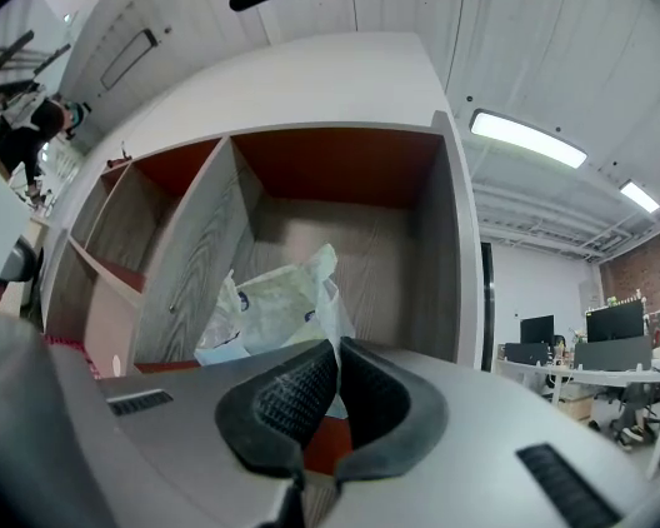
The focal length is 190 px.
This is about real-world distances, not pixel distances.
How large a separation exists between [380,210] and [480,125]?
1.598 metres

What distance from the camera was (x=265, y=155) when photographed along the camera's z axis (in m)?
0.221

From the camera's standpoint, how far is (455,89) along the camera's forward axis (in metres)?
1.093

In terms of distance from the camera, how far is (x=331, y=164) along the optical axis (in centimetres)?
21.8

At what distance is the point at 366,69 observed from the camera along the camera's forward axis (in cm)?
49.8

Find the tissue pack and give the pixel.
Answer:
[268, 313]

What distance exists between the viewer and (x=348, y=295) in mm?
257

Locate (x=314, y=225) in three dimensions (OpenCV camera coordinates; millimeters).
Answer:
(-25, -60, 292)

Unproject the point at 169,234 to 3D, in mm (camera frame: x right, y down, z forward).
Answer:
(-165, -26, 160)

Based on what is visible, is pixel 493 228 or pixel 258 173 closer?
pixel 258 173

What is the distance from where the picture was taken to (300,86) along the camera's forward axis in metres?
0.499

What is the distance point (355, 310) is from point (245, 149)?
26.3 centimetres

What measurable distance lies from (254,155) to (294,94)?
0.487 metres

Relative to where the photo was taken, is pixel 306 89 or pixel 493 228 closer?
pixel 306 89

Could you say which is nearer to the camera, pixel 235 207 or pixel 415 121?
pixel 235 207

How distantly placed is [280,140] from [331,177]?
0.082 m

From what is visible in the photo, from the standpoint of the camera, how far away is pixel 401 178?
21.3cm

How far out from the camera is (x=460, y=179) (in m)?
0.122
